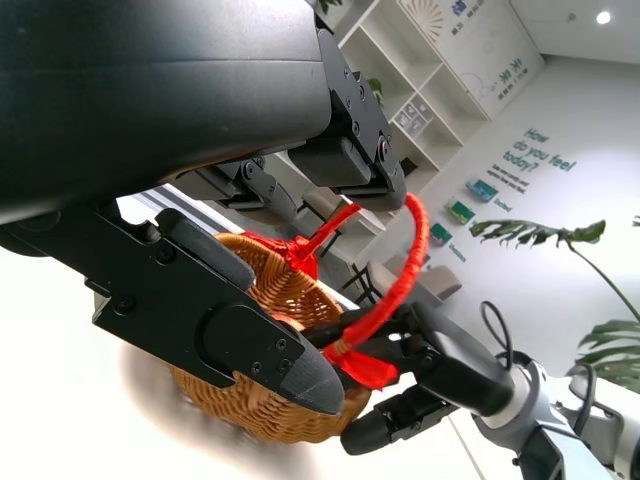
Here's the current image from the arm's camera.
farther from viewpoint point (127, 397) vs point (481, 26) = point (481, 26)
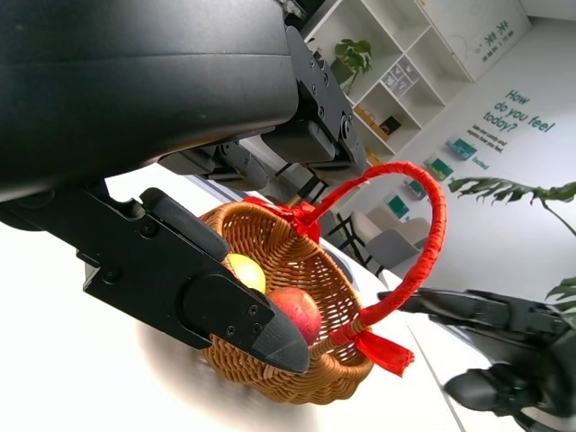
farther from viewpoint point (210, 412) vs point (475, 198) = point (475, 198)
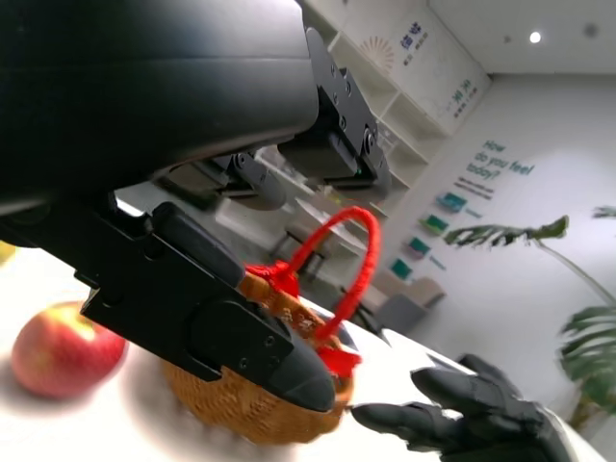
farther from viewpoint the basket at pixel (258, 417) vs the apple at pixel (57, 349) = basket
